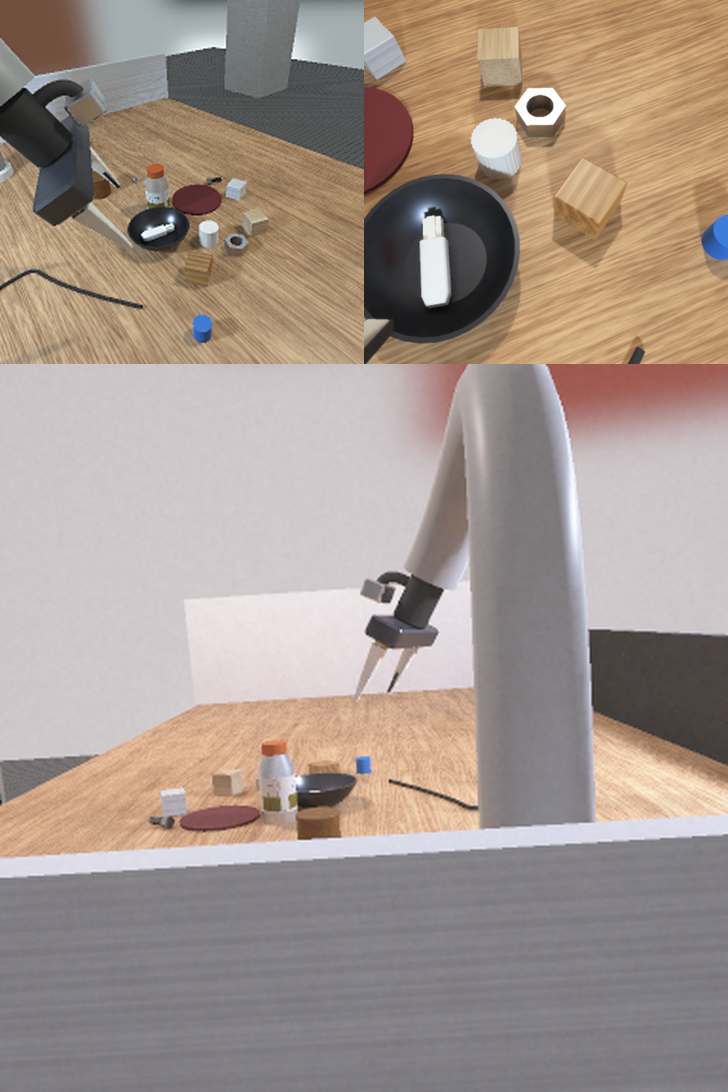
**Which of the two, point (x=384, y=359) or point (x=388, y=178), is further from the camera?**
point (x=388, y=178)

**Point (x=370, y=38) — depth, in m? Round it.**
0.31

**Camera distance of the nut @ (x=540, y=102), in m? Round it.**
0.30

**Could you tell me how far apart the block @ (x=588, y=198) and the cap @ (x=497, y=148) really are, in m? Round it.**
0.07

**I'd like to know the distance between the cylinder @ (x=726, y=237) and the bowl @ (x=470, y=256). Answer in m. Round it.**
0.16

